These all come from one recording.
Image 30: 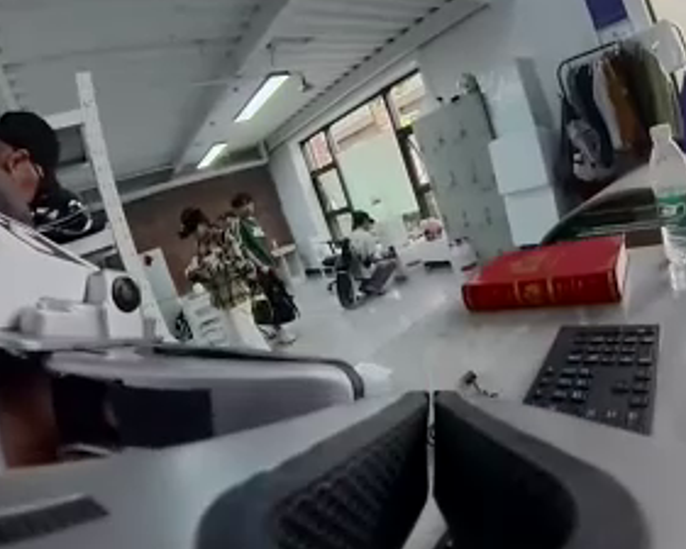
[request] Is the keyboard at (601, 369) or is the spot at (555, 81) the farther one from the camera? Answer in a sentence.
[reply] When the keyboard at (601, 369) and the spot at (555, 81) are compared by camera distance, the farther is the spot at (555, 81).
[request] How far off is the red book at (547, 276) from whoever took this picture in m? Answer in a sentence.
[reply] The red book at (547, 276) lies at roughly 0.53 m from the camera.
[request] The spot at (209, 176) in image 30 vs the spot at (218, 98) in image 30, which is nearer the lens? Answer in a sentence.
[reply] Of the spot at (209, 176) in image 30 and the spot at (218, 98) in image 30, the lower depth value goes to the spot at (218, 98) in image 30.
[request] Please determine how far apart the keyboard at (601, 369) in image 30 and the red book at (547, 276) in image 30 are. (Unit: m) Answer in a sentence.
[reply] The distance from the keyboard at (601, 369) in image 30 to the red book at (547, 276) in image 30 is 0.24 m.
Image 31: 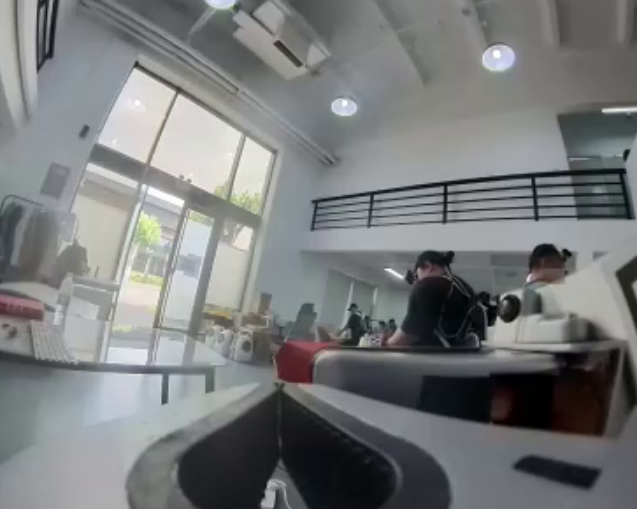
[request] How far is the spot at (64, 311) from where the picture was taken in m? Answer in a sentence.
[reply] Seen from the camera, the spot at (64, 311) lies at a depth of 0.93 m.
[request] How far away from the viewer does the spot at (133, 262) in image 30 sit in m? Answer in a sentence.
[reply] The range from the camera to the spot at (133, 262) in image 30 is 1.23 m.
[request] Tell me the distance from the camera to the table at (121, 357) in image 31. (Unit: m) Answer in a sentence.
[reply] Relative to the camera, the table at (121, 357) in image 31 sits at a depth of 0.77 m.
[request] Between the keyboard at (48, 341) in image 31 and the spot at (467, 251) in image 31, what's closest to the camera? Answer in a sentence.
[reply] Between the keyboard at (48, 341) in image 31 and the spot at (467, 251) in image 31, the one more in the foreground is the keyboard at (48, 341) in image 31.
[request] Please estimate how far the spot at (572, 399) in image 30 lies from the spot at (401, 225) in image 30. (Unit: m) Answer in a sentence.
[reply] The Euclidean distance from the spot at (572, 399) in image 30 to the spot at (401, 225) in image 30 measures 4.75 m.
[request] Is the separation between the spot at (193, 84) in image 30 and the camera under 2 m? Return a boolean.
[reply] false
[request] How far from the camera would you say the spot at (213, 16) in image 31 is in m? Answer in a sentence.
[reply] The camera's distance to the spot at (213, 16) in image 31 comes out to 3.82 m.
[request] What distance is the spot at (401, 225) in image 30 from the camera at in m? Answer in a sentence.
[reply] Looking through the camera, the spot at (401, 225) in image 30 is about 4.96 m away.
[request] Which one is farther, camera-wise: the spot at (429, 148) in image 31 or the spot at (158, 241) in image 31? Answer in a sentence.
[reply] Between the spot at (429, 148) in image 31 and the spot at (158, 241) in image 31, the more distant from the lens is the spot at (429, 148) in image 31.
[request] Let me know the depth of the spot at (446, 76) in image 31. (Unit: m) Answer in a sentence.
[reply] From the look of it, the spot at (446, 76) in image 31 is 4.99 m from the camera.
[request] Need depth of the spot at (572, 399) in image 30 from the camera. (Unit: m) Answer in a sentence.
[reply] The camera sees the spot at (572, 399) in image 30 at a depth of 0.31 m.
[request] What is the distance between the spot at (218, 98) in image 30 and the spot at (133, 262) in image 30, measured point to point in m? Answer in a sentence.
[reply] As the crow flies, the spot at (218, 98) in image 30 to the spot at (133, 262) in image 30 is 3.20 m.
